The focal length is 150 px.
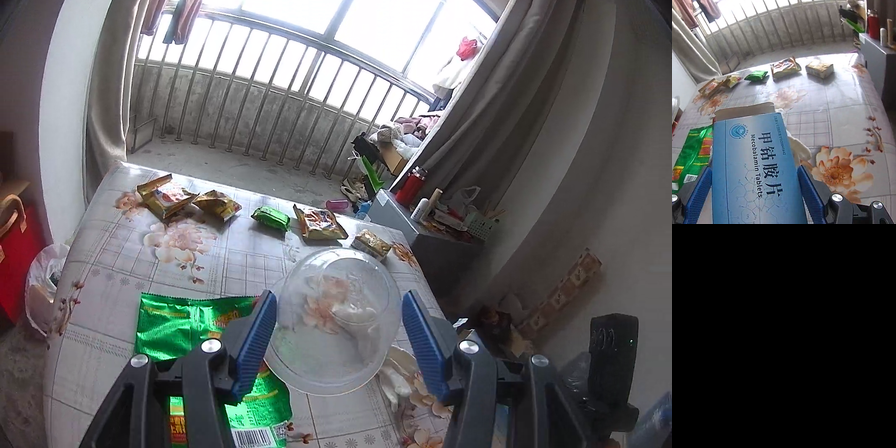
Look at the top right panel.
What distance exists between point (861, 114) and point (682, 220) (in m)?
0.324

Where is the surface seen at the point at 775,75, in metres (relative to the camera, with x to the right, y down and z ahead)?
(-0.024, -0.116, 0.467)

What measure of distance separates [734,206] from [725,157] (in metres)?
0.040

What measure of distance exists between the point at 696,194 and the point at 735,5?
2143 millimetres

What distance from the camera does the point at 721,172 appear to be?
0.097 meters

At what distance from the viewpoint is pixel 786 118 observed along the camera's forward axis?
13.17 inches

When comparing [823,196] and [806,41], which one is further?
[806,41]

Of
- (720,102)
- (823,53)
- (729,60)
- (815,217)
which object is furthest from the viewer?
(729,60)

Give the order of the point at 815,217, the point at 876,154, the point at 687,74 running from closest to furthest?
the point at 815,217
the point at 876,154
the point at 687,74

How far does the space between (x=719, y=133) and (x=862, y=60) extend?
1.098m

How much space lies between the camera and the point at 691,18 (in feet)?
3.624

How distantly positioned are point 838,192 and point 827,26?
6.642 ft

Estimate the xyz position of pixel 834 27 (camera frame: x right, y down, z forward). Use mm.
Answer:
(711, -1123, 1686)

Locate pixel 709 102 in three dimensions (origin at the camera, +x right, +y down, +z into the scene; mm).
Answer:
(-269, -40, 495)

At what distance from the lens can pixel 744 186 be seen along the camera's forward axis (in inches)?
3.62

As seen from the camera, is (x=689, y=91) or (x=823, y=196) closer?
(x=823, y=196)

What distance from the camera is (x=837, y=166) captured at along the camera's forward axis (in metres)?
0.226

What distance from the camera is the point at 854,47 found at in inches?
62.08

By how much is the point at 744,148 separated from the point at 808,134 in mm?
194

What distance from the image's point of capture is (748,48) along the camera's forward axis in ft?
6.652

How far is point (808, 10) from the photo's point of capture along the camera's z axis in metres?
1.568

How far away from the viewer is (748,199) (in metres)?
0.086

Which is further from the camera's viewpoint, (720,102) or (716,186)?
(720,102)
